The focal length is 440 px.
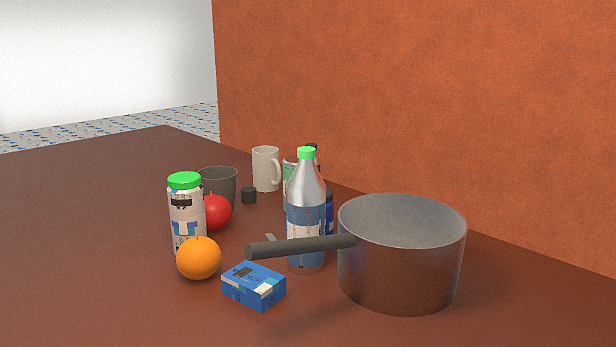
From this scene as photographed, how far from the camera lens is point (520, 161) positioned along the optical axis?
3.451 feet

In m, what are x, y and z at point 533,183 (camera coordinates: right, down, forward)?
(0.537, 0.024, 1.042)

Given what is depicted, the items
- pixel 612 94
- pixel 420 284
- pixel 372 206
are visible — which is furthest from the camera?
pixel 612 94

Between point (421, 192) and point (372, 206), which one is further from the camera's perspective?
point (421, 192)

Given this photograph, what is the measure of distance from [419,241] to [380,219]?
0.264 feet

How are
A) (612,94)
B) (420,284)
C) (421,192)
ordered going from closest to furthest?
1. (420,284)
2. (612,94)
3. (421,192)

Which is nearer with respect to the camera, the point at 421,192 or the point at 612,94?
the point at 612,94

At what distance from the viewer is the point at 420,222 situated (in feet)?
2.566

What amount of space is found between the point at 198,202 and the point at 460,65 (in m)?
0.739

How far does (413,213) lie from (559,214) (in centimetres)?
46.0

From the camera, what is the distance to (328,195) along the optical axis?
0.819m

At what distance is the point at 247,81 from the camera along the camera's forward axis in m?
1.708

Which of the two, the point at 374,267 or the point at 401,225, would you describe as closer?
the point at 374,267

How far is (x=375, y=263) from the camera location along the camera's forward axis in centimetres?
62.2

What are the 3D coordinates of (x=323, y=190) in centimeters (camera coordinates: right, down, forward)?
(2.5, 2.7, 70.2)

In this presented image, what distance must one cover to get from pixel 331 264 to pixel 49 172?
87.8 cm

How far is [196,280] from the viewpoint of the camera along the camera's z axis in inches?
28.47

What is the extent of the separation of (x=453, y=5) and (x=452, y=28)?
0.053m

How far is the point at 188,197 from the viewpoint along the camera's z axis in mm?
737

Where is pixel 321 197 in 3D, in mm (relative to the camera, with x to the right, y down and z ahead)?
(21, 38, 701)

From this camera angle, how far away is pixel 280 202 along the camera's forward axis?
1.024m

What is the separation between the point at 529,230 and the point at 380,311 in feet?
2.023

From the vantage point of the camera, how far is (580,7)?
893 millimetres
